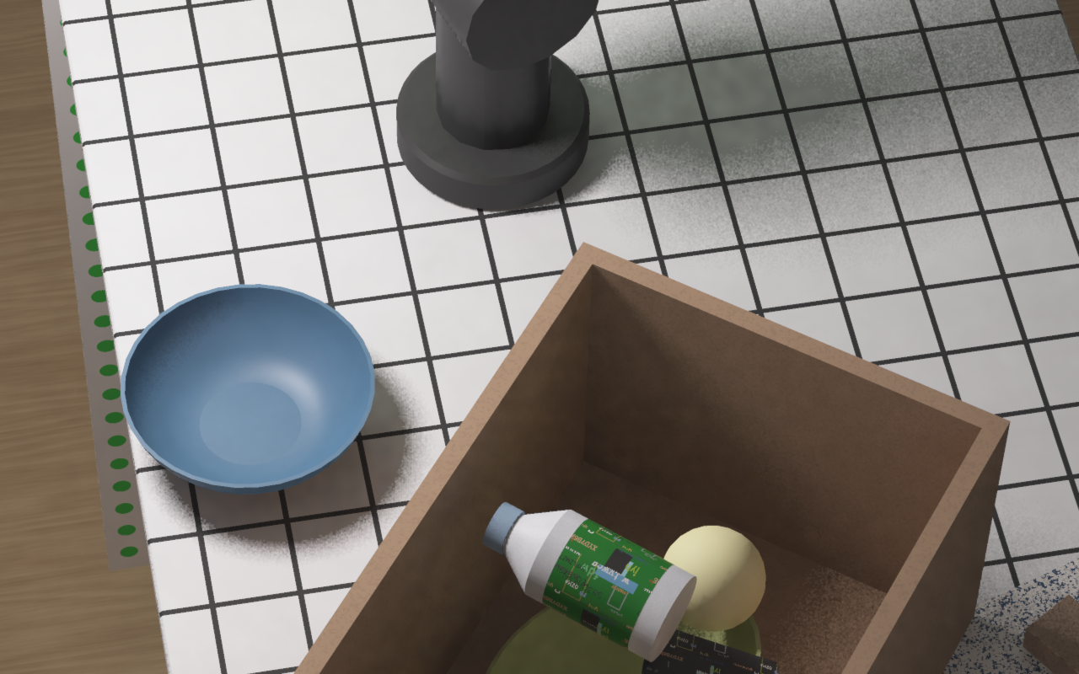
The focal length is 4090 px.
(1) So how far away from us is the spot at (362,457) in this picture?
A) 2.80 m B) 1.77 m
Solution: A
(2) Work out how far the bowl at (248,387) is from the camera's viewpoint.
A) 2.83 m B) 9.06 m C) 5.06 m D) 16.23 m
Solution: A
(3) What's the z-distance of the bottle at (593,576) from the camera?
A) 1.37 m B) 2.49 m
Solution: B
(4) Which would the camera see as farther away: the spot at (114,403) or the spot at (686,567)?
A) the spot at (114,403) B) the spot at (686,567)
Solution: A
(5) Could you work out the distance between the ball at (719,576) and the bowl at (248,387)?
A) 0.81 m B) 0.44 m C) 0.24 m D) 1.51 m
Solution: B
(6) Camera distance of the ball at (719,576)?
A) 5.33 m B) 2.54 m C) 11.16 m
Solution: B
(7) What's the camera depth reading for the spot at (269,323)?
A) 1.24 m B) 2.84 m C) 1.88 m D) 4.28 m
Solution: B
